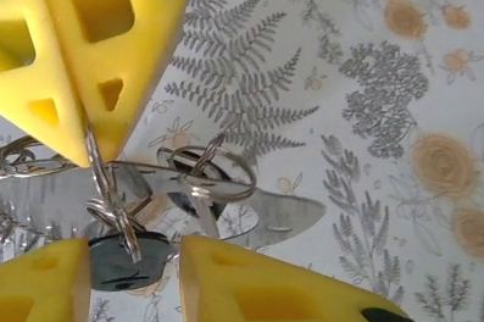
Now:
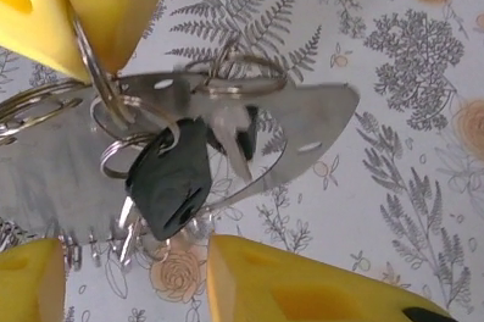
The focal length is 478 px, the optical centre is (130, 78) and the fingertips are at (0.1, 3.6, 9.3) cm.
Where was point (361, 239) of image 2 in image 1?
[312, 253]
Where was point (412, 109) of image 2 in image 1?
[374, 136]
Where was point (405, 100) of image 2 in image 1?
[369, 128]
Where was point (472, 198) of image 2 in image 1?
[415, 224]
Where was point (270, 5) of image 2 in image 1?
[255, 22]
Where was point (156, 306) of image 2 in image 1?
[119, 298]
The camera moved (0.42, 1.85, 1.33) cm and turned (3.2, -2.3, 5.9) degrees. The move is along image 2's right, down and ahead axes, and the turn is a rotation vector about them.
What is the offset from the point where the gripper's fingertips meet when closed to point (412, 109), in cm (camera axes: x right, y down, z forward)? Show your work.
Match in image 1: (374, 136)
Lens distortion: small
Without the rotation = (374, 136) rotated by (-3.2, 2.3, -5.9) degrees = (407, 138)
Parallax in y = 138 − 109 = 29 px
Pixels from centre = 138 − 78 = 60 px
Depth = (focal length × move down − pixels from centre × move ahead) / parallax = (478 × 1.85 − 60 × 1.33) / 29 = (884.3 − 79.8) / 29 = 804.5 / 29 = 27.7 cm
Right of the camera ≈ 16.6 cm
Down from the camera ≈ 1.8 cm
Offset = (right, down, depth) − fingertips = (16.6, 1.8, 27.7) − (0.1, 3.6, 9.3) = (16.5, -1.8, 18.4) cm
If I closed now, would that point be between the fingertips? no
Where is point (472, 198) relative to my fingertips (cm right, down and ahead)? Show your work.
Match in image 1: (415, 224)
Lens distortion: small
Without the rotation = (415, 224) rotated by (-3.2, 2.3, -5.9) degrees = (463, 225)
Parallax in y = 225 − 198 = 27 px
Pixels from centre = 225 − 78 = 147 px
Depth = (focal length × move down − pixels from centre × move ahead) / parallax = (478 × 1.85 − 147 × 1.33) / 27 = (884.3 − 195.51) / 27 = 688.79 / 27 = 25.5 cm
Right of the camera ≈ 18.5 cm
Down from the camera ≈ 6.5 cm
Offset = (right, down, depth) − fingertips = (18.5, 6.5, 25.5) − (0.1, 3.6, 9.3) = (18.4, 2.9, 16.2) cm
If I closed now, would that point be between the fingertips? no
